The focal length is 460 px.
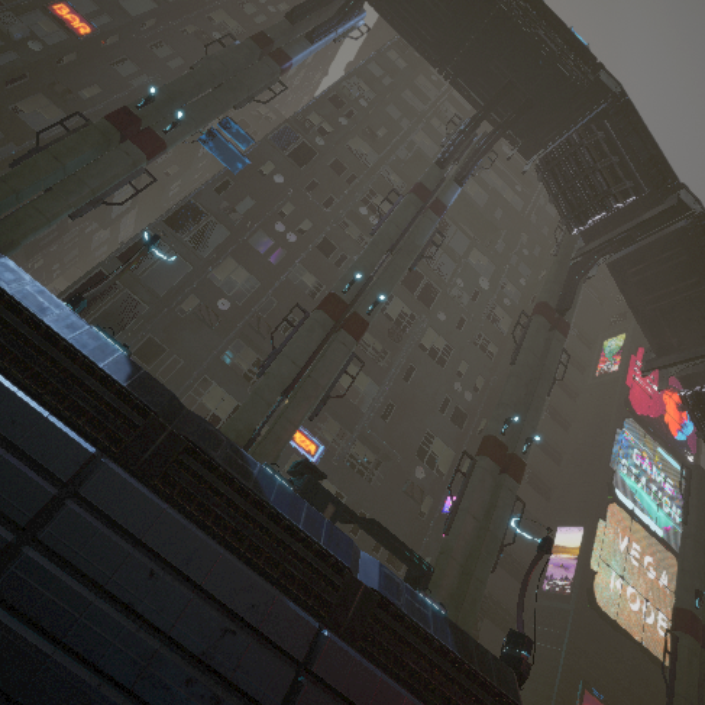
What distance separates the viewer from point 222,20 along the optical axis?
3003cm

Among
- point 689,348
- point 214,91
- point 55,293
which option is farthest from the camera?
point 55,293

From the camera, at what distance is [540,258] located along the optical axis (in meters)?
38.6

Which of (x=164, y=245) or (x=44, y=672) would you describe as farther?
(x=164, y=245)

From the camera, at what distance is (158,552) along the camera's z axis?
9193 millimetres

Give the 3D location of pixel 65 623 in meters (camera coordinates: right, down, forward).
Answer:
(-5.06, 4.74, 8.18)

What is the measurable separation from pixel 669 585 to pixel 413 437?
65.5ft

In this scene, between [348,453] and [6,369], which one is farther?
[348,453]

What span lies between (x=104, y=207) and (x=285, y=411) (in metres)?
21.7

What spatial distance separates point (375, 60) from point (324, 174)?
38.8ft

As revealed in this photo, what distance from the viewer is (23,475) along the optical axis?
8.44 m

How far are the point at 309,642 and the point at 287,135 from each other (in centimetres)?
2628

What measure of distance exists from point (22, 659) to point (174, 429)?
4715 millimetres

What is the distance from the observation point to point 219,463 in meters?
10.9

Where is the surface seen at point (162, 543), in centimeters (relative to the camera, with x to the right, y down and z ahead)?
(-380, 378, 927)

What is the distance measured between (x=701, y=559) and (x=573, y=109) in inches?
944

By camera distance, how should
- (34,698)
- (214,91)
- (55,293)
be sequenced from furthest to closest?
(55,293) > (214,91) > (34,698)

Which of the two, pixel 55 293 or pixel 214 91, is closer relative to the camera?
pixel 214 91

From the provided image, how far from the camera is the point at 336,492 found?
23716 mm

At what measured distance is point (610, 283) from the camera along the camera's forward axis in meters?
47.4

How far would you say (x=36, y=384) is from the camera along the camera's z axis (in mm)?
9428

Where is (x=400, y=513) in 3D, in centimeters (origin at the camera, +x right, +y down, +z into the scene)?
(242, 831, 2500)

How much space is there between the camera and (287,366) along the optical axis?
16638 millimetres
